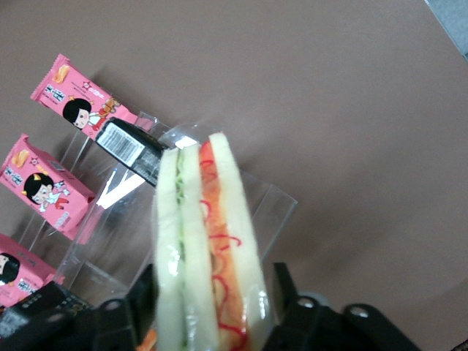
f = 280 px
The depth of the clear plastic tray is 36.1cm.
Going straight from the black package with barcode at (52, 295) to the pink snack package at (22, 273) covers 7.9cm.
